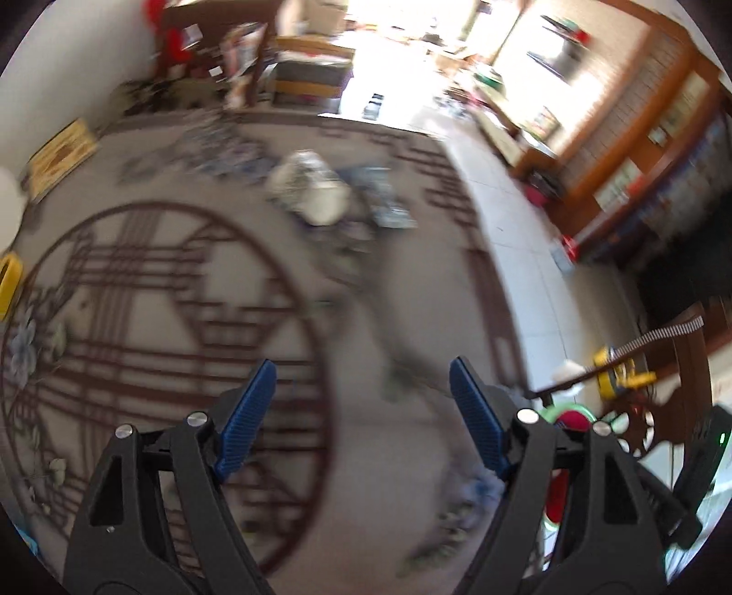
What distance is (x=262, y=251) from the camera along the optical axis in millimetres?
272

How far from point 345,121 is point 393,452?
0.491 metres

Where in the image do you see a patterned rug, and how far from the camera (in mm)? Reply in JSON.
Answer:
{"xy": [192, 293], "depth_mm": 230}

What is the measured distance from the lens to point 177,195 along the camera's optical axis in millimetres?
274

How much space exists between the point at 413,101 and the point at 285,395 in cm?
299.4

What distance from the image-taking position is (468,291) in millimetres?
321

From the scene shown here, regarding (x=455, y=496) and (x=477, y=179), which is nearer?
(x=455, y=496)

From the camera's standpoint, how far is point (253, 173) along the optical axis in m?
0.321

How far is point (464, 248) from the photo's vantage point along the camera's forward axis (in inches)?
13.92

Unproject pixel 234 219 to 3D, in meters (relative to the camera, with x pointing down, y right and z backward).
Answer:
(-0.075, -0.142, -0.281)

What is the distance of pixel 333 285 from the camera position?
27.6cm

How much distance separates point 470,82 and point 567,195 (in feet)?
6.181

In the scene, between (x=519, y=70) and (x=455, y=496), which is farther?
(x=519, y=70)

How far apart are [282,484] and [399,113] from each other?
263.8cm

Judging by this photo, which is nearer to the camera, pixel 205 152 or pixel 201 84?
pixel 205 152

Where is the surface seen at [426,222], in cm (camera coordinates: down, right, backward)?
(-8.6, 8.2, -35.8)

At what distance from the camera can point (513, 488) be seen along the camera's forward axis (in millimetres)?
45

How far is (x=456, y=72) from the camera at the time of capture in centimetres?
308.6
